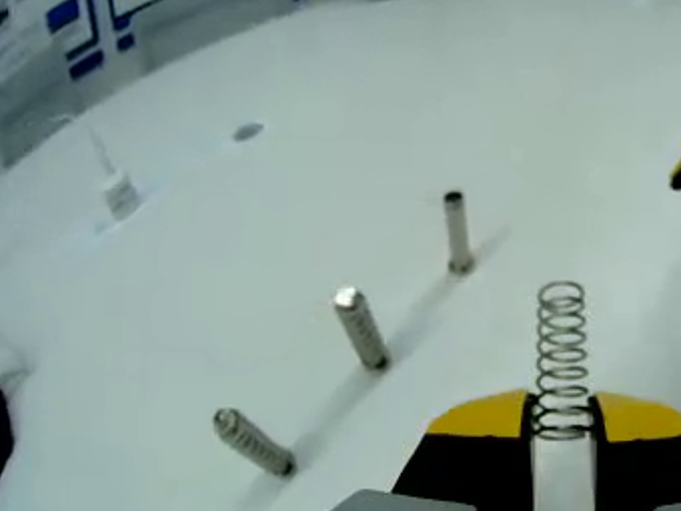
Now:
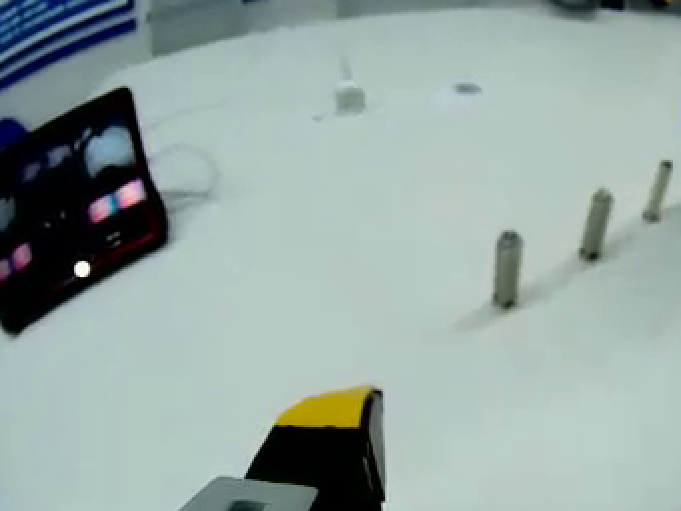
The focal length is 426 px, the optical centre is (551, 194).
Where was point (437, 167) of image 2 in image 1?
[200, 269]
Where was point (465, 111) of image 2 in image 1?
[239, 168]
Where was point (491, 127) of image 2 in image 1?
[263, 184]
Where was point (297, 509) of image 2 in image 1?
on the gripper
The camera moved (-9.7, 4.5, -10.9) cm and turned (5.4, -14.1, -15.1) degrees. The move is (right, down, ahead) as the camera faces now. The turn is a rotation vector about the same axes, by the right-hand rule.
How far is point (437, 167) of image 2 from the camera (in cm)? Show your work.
In image 1: (200, 269)
Lens distortion: too large to triangulate
Depth by eye ≈ 39.9 cm
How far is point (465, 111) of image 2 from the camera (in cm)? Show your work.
In image 1: (239, 168)
Lens distortion: too large to triangulate
Depth by eye ≈ 51.3 cm
